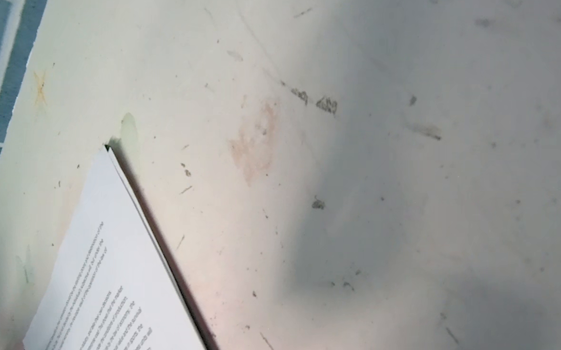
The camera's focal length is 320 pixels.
The distance between the lens and the files located at 102,327 is 0.207 m.
Relative to the camera, the spot at pixel 254,200 is deeper than the spot at pixel 433,223 by 0.046 m.
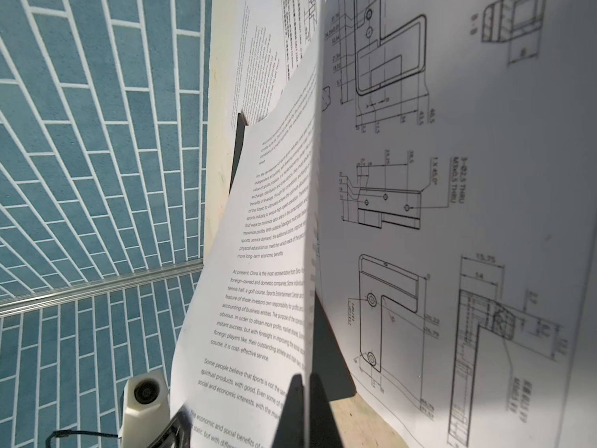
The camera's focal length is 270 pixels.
The distance between the lens and the spot at pixel 419,395 is 0.142 m.
Relative to the camera, the spot at pixel 358,304 is deeper than the spot at pixel 509,168 by 0.086 m.
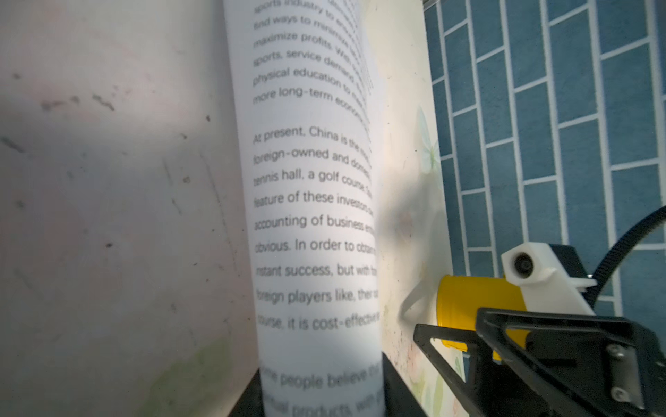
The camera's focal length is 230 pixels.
The distance between the lens and the text sheet located at 313,216 is 0.063 m.
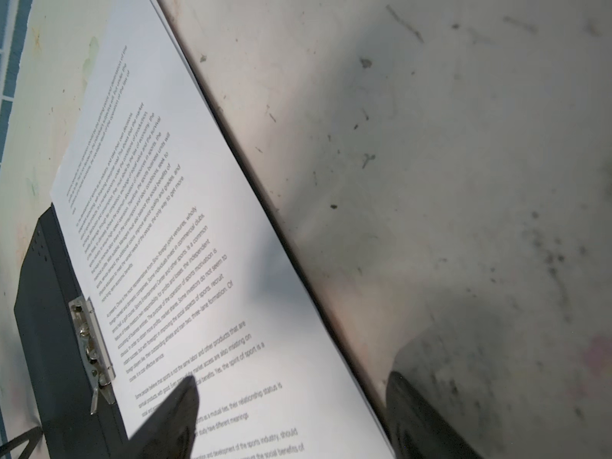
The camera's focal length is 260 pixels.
The distance between the lens and the files located at 174,199 is 0.151 m.
